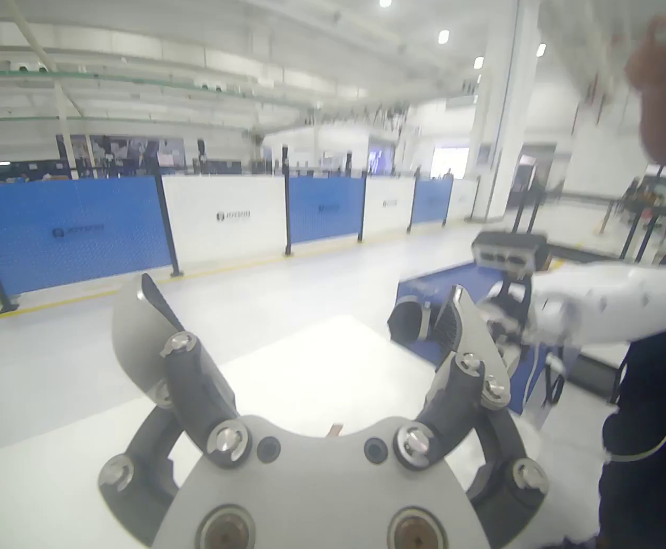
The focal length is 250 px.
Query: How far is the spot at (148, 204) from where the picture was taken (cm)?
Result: roughly 251.1 centimetres
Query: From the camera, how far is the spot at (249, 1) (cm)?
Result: roughly 361.0 centimetres
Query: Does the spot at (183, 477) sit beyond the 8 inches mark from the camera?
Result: yes
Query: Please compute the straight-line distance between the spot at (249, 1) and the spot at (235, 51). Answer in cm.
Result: roughly 141.0 centimetres
